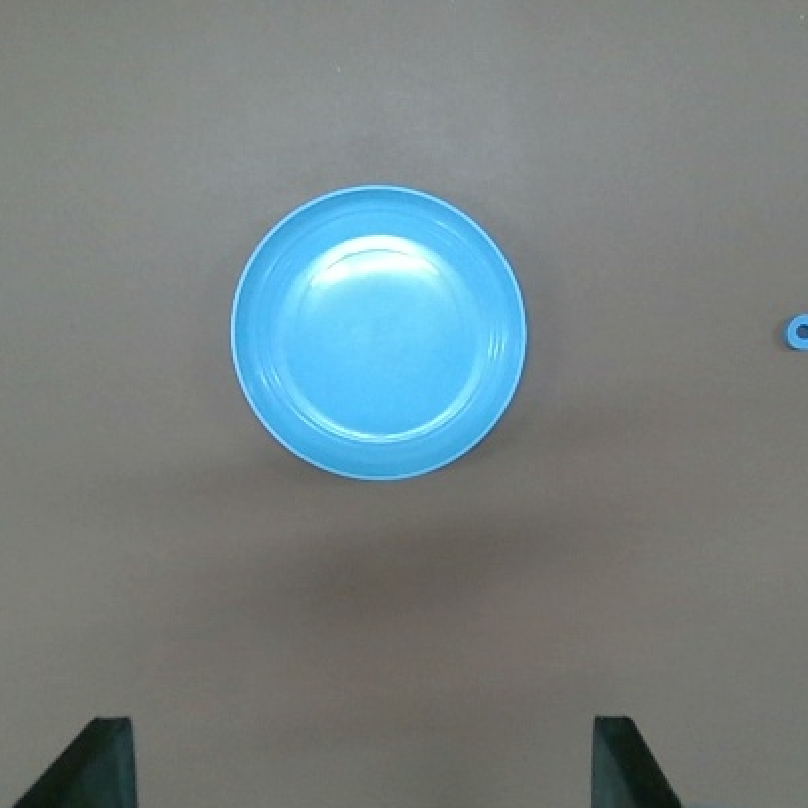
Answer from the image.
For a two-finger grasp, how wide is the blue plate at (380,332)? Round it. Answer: about 20 centimetres
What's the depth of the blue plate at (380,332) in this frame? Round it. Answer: about 54 centimetres
